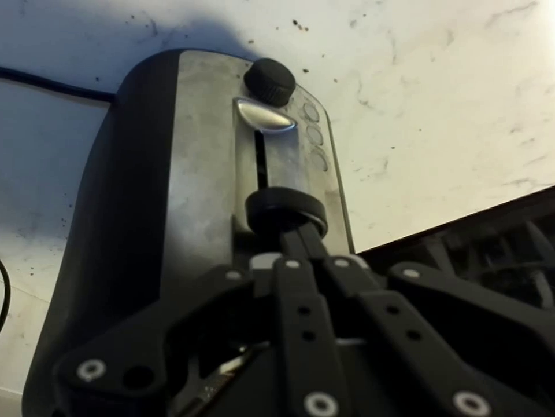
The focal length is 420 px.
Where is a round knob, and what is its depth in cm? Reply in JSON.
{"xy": [269, 77], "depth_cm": 22.7}
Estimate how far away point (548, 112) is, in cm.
30.0
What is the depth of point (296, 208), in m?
0.17
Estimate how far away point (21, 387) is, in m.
0.47
